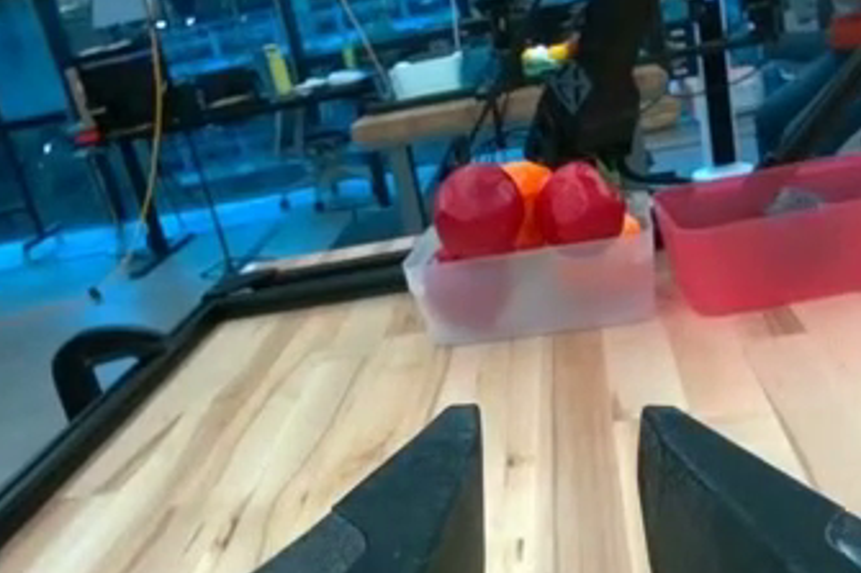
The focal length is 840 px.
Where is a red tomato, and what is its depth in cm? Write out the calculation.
Location: (479, 196)
Endpoints: (435, 210), (525, 210)
Size in the image = 525 − 435 = 90 px
True size ≈ 6.4 cm
Distance = focal length × true size ÷ size in the image = 840 × 6.4 ÷ 90 = 59.7 cm
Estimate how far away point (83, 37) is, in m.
3.710
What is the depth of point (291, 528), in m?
0.442
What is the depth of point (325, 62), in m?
3.727
